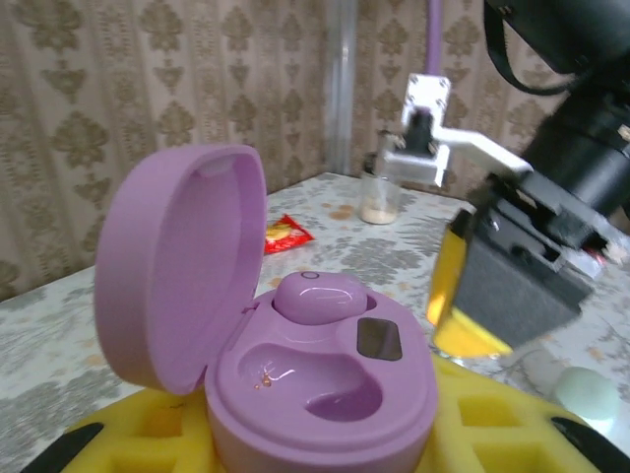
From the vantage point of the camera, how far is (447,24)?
0.715 metres

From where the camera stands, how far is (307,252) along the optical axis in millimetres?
553

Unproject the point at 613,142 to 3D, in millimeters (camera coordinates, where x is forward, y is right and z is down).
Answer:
(179, 140, -45)

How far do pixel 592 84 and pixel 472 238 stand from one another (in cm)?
10.0

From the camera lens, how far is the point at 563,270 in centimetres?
17.7

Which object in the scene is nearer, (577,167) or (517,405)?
(517,405)

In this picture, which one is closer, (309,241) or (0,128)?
(0,128)

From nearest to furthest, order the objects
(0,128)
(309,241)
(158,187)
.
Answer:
(158,187) < (0,128) < (309,241)

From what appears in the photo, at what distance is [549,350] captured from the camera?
373 mm

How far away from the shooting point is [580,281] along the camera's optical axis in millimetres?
177

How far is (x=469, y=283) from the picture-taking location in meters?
0.184

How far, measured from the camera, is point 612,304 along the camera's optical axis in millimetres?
443

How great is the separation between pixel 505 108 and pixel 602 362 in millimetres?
504

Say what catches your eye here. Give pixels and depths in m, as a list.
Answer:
- open purple charging case [325, 438]: 0.050 m

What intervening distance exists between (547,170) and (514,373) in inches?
8.96

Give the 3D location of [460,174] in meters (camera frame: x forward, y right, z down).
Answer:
(0.801, 0.297, -0.130)

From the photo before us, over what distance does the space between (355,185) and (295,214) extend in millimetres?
206

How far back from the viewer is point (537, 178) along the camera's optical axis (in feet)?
0.547
